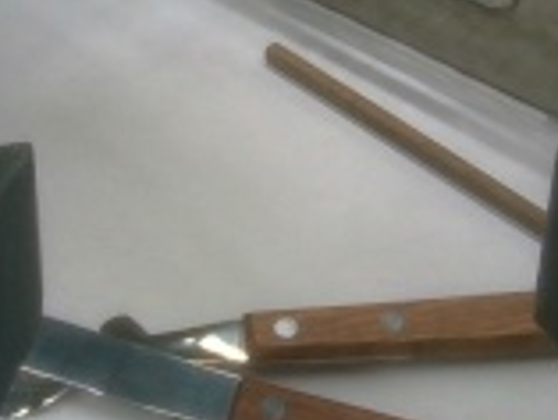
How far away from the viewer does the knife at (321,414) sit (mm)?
182 mm

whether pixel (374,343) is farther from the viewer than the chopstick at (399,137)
nope

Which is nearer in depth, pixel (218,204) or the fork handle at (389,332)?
the fork handle at (389,332)

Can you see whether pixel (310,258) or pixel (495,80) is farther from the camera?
pixel (495,80)

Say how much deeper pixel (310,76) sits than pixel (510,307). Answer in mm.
76 mm

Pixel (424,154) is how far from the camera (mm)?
254 mm

